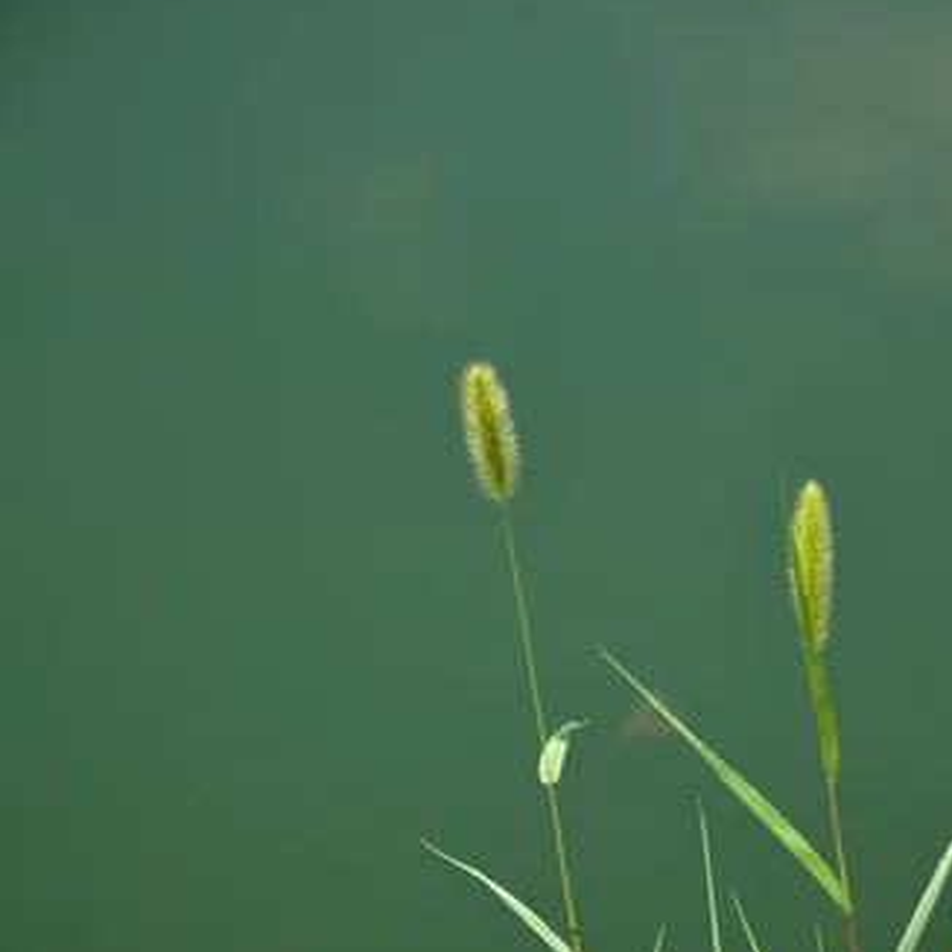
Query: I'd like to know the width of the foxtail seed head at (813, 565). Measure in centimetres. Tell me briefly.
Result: About 1.3 cm, judging by the image.
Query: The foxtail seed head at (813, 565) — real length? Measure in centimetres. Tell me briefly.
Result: Maybe 5.4 cm.
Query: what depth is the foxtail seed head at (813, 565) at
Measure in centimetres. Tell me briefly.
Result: 89.0 cm from the camera.
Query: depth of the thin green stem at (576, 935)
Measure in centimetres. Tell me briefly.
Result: Depth: 104.2 cm.
